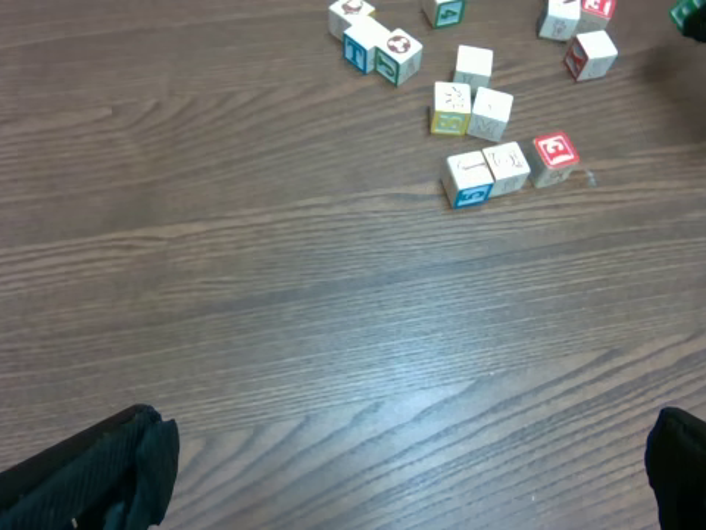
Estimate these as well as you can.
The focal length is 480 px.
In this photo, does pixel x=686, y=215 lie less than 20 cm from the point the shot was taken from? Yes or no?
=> no
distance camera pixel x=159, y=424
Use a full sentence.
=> The range from the camera to pixel x=159, y=424 is 9.7 cm.
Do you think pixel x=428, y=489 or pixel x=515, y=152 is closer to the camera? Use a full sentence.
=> Depth-wise, of pixel x=428, y=489 and pixel x=515, y=152, the nearer is pixel x=428, y=489.
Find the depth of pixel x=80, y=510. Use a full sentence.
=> Pixel x=80, y=510 appears at a camera distance of 7.6 cm.
